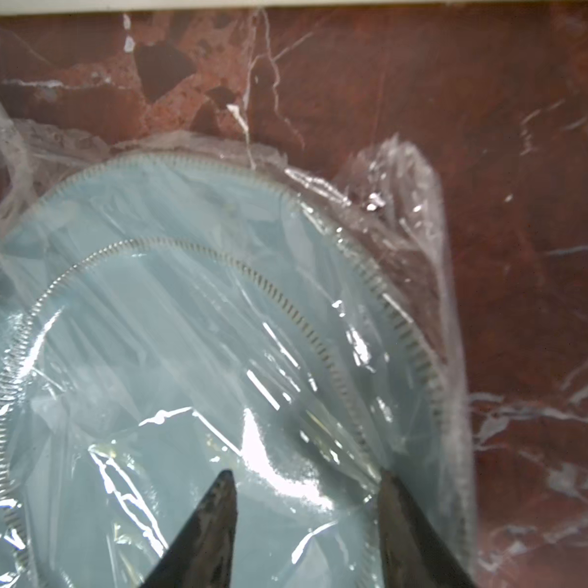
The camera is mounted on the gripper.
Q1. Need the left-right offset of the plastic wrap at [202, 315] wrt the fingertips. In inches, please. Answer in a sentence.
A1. It's 1.5 inches to the left.

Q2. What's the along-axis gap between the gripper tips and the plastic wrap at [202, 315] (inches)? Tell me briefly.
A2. Close to 1.6 inches.

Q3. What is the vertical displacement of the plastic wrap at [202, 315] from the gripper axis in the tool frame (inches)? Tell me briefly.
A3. Should be 1.1 inches up.

